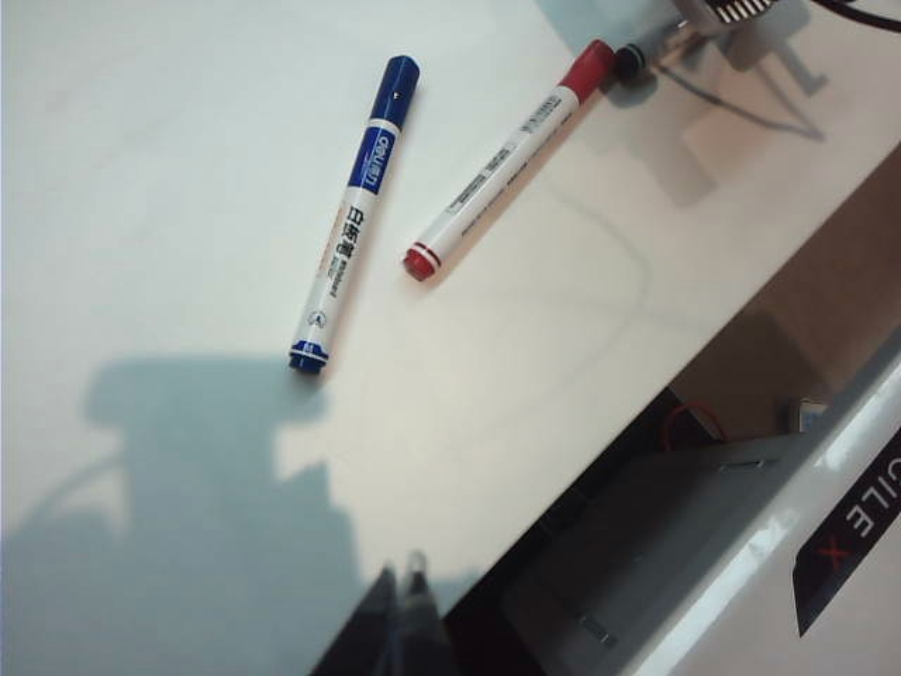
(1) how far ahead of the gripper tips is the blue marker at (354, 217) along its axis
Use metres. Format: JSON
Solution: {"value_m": 0.195}
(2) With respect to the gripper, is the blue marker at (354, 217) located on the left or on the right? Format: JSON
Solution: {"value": "left"}
